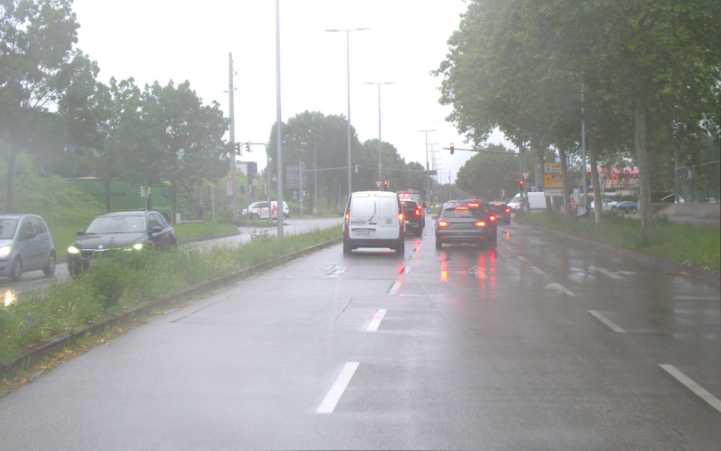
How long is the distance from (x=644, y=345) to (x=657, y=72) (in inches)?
1114

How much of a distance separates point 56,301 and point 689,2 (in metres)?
17.9

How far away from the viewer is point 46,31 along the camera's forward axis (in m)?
46.0

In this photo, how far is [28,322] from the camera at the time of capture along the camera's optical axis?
12511mm

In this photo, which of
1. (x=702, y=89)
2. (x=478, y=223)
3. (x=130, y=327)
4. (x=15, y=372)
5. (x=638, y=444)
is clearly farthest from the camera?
(x=702, y=89)

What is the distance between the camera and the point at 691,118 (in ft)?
136

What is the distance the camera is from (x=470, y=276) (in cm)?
4100

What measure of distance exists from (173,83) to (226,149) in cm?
529

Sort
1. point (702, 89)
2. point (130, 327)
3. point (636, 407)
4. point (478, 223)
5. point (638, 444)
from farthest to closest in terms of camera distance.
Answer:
1. point (702, 89)
2. point (478, 223)
3. point (130, 327)
4. point (636, 407)
5. point (638, 444)

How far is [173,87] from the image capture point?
76.7 meters

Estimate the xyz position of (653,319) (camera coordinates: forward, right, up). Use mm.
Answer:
(16909, 3877, -1284)

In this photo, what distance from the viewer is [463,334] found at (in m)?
15.2

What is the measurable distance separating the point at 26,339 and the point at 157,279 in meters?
5.76

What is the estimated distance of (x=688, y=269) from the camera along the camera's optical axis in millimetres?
28533

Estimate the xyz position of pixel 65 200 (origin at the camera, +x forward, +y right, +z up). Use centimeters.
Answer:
(6686, -1522, 104)

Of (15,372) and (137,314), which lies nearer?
(15,372)

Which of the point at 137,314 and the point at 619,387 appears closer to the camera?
the point at 619,387

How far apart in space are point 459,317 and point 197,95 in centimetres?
6029

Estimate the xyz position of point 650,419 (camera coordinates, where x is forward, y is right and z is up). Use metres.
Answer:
(9.23, 2.10, -1.42)

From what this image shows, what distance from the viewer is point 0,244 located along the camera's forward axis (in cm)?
2892

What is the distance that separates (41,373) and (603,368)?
518 centimetres

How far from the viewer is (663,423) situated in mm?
9358

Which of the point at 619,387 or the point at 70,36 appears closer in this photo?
the point at 619,387
